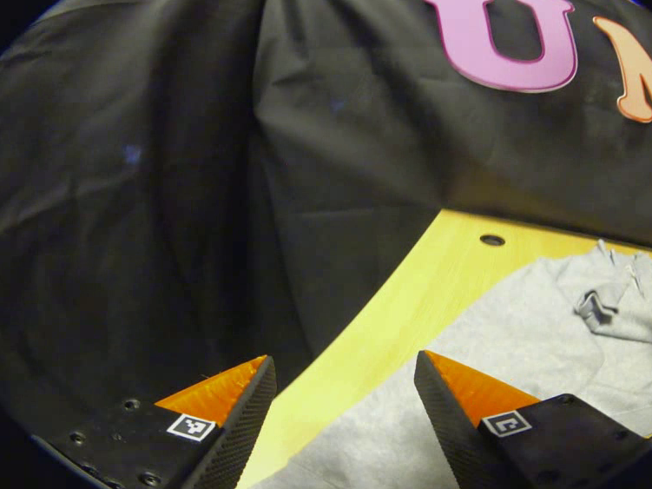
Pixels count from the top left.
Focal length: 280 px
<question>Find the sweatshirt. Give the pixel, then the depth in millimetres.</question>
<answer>(543,339), 228 mm</answer>
